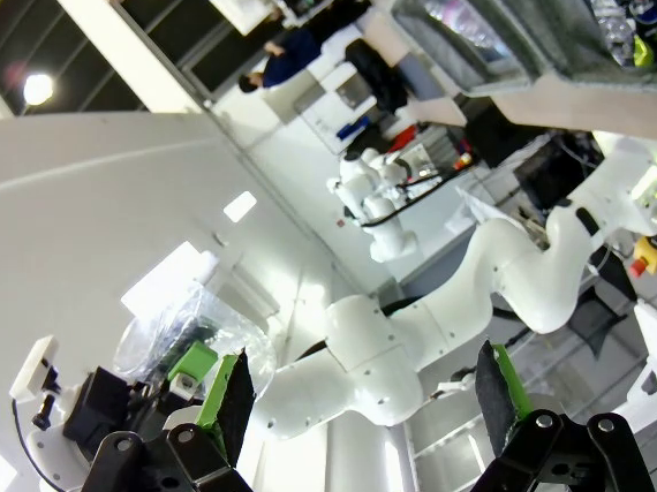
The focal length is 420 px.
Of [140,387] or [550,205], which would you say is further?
[550,205]

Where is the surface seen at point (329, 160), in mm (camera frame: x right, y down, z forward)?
(7, -1171, 5734)

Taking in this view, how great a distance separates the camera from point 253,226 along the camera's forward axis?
4309 mm

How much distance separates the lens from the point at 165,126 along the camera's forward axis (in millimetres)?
4090

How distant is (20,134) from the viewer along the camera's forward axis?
2003 mm

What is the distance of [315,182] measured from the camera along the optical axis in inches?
228.48

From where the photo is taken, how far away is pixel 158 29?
528.4 cm

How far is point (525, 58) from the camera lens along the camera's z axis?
0.458 metres

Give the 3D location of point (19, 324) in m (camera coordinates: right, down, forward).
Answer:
(-1.268, 0.320, 1.385)

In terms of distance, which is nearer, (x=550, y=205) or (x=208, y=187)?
(x=550, y=205)

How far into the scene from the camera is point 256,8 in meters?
4.291

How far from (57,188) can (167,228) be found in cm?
95.3

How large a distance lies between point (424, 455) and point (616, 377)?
5.514ft

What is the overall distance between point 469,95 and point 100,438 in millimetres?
764

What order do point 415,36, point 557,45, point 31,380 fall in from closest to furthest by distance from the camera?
point 31,380
point 557,45
point 415,36

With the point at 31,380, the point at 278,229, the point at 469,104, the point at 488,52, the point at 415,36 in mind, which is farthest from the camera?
the point at 278,229

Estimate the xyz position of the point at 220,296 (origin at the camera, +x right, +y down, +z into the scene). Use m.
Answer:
(-0.765, 0.360, 2.926)

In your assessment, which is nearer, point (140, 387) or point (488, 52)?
point (140, 387)

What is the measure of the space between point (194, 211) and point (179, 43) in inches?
134.91

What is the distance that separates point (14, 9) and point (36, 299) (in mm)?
6449

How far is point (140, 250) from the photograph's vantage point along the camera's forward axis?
247.6cm

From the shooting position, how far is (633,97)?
0.377 m

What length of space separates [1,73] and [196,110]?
373.1cm
